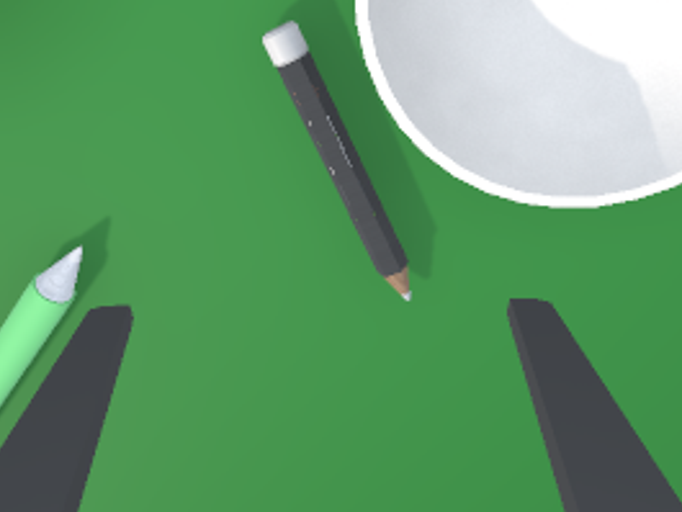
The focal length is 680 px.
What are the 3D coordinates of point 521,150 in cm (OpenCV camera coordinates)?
(5.0, -3.0, 18.9)

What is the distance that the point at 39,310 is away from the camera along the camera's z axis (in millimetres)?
228

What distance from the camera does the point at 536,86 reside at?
194 millimetres

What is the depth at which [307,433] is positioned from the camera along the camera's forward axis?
0.265 m

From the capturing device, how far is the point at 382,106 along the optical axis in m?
0.204

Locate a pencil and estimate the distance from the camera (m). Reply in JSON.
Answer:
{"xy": [338, 153], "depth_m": 0.201}

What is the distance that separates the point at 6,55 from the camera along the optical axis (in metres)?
0.204

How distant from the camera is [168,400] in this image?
26.2 cm

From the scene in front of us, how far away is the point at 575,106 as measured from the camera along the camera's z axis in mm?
193

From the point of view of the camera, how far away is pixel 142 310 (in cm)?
24.4
